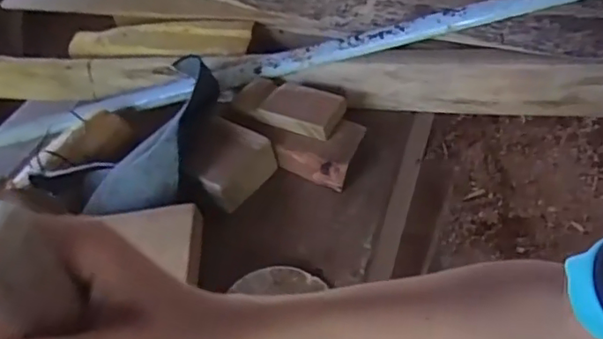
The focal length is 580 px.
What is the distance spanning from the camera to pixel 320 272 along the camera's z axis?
0.446m

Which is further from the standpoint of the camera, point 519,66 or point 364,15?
point 364,15

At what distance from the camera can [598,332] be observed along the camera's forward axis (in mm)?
294

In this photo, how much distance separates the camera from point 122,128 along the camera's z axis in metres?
0.553

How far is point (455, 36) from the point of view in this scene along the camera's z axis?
1.686ft

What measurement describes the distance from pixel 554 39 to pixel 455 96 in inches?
3.89

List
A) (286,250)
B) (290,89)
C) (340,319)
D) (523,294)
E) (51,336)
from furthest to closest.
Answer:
(290,89) → (286,250) → (523,294) → (340,319) → (51,336)

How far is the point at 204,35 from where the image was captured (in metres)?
0.607

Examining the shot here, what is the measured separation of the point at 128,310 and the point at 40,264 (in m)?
0.036

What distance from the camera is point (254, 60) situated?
55.9 cm

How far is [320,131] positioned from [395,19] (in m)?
0.137

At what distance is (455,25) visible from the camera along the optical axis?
1.660ft

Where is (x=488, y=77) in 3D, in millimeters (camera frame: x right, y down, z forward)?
(167, -82, 499)

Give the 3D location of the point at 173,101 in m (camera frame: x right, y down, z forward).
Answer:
(-0.125, -0.068, 0.581)

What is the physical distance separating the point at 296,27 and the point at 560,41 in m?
0.261

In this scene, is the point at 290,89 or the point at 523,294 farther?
the point at 290,89

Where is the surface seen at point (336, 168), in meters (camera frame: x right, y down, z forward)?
(0.030, -0.001, 0.481)

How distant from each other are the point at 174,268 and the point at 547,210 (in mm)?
1111

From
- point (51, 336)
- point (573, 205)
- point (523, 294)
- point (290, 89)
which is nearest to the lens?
point (51, 336)

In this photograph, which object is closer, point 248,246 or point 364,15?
point 248,246

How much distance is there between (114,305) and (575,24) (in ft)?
1.418

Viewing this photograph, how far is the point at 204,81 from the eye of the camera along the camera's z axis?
53.3cm

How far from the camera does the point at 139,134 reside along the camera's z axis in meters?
0.559
